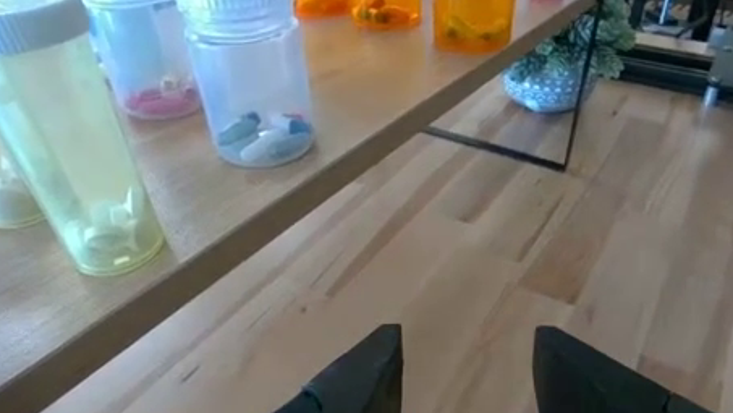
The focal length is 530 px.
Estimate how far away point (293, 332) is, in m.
0.31
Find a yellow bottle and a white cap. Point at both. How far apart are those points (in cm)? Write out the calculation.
Yellow bottle: at (478, 28), depth ≈ 25.2 cm
White cap: at (13, 18), depth ≈ 9.3 cm
Gap across the image ≈ 12.0 cm
Depth gap = 25.2 - 9.3 = 15.9 cm
Total distance = √(gap across the image² + depth gap²) = √(12.0² + 15.9²) = 19.9 cm
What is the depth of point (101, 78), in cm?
11.4
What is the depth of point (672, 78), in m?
0.57
